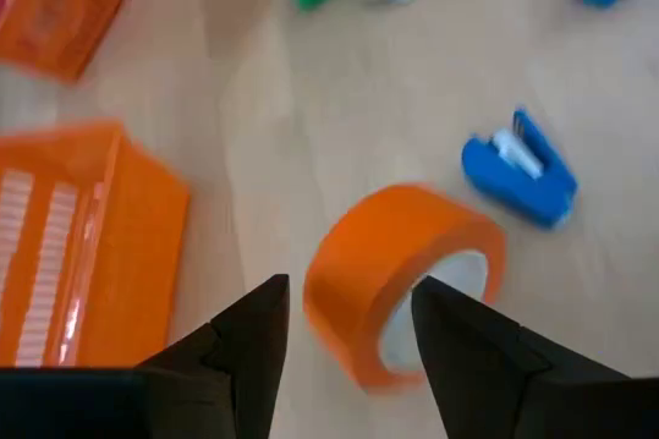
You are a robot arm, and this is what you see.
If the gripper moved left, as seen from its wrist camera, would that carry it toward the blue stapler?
No.
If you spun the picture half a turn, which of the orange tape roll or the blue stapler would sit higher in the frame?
The orange tape roll.
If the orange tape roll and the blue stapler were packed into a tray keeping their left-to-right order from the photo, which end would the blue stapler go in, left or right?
Right.
